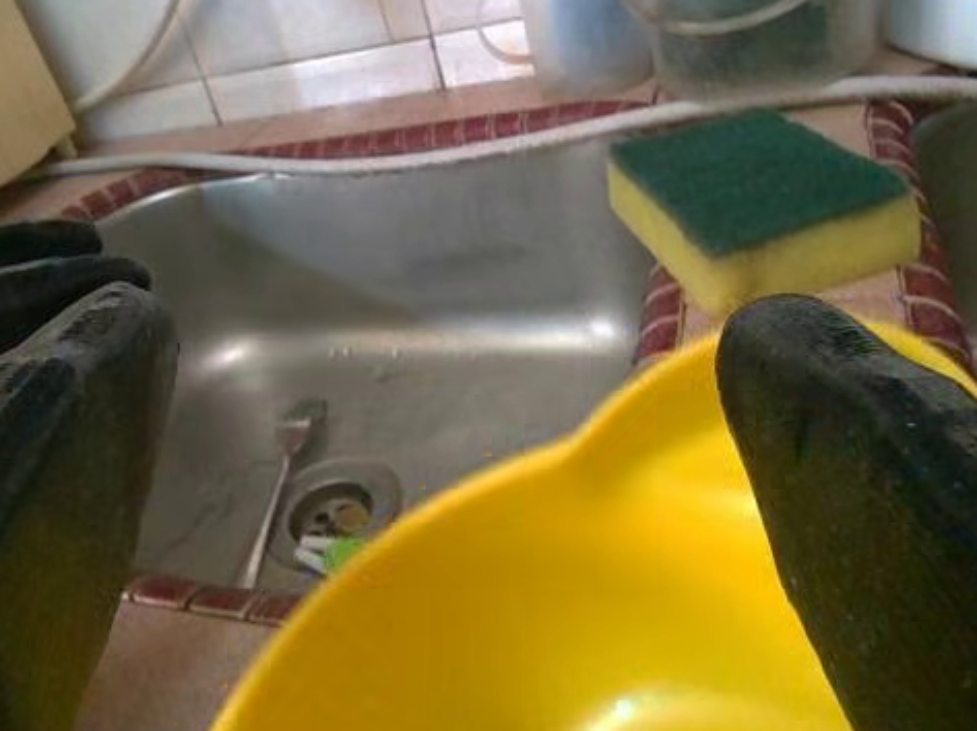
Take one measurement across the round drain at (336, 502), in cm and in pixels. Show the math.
True span ≈ 7.7 cm
Opposite edges: (275, 529), (394, 478)
Span in pixels = √((394 - 275)² + (529 - 478)²) = 129 px
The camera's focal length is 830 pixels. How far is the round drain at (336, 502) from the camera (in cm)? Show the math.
Distance from the camera = focal length × true span / span in pixels = 830 × 7.7 / 129 = 49.5 cm
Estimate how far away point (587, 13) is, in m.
0.451
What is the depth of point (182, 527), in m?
0.513
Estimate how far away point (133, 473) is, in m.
0.085
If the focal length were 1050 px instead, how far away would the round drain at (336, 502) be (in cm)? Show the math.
Distance from the camera = focal length × true span / span in pixels = 1050 × 7.7 / 129 = 62.7 cm
